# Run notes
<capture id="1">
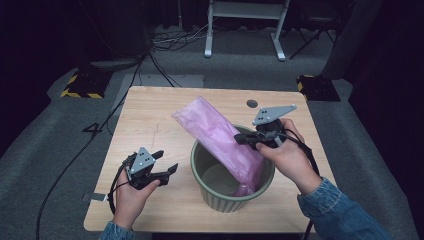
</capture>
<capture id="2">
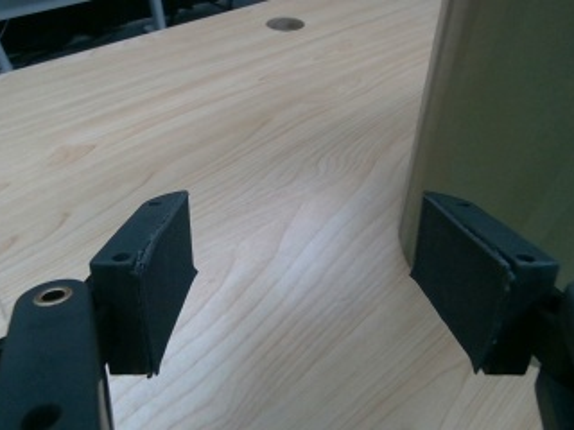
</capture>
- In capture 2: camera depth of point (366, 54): 17.2 in
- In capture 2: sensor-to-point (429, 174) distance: 7.4 in
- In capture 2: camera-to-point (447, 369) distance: 7.5 in
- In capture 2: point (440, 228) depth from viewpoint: 3.8 in
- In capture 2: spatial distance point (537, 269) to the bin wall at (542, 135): 3.2 in
